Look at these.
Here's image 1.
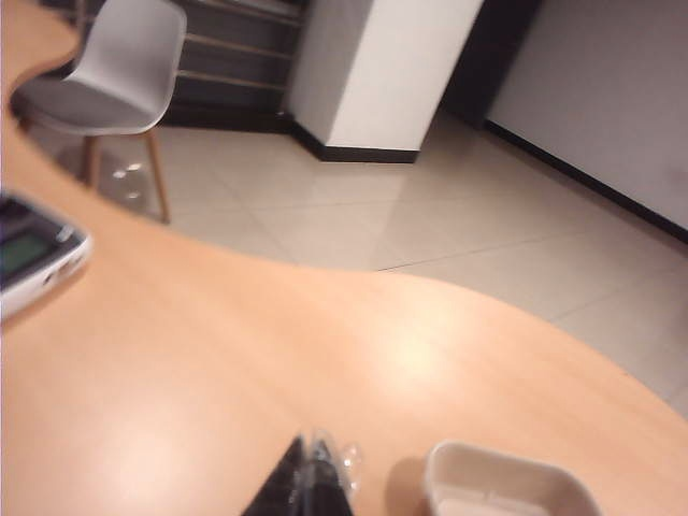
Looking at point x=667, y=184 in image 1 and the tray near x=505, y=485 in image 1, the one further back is point x=667, y=184 in image 1.
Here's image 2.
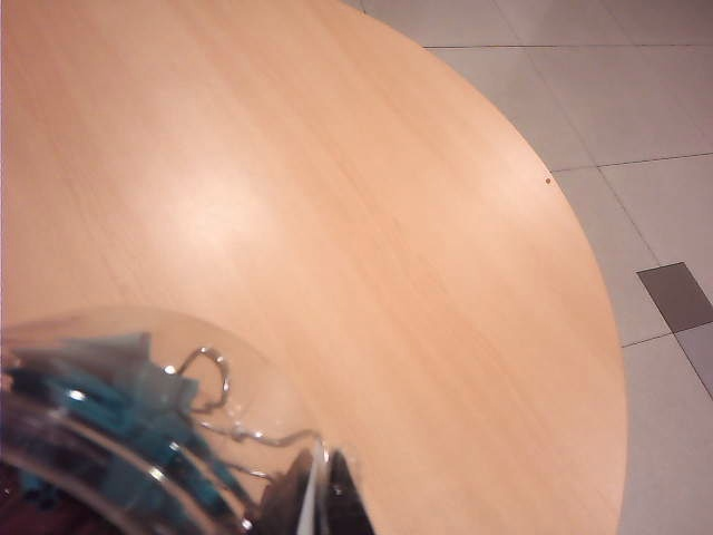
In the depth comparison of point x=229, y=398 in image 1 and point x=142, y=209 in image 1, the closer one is point x=229, y=398 in image 1.
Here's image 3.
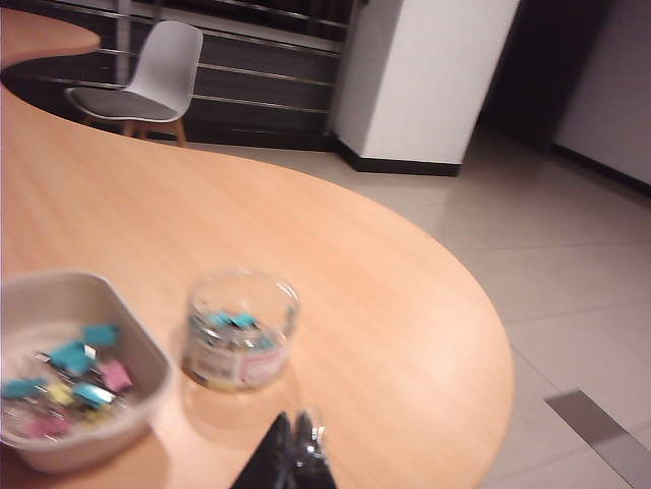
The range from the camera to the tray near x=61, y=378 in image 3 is 1.2ft.
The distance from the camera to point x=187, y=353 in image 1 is 1.9ft.
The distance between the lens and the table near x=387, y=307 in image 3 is 1.9ft.
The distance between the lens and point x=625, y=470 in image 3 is 4.7ft.
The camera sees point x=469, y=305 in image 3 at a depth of 2.1ft.
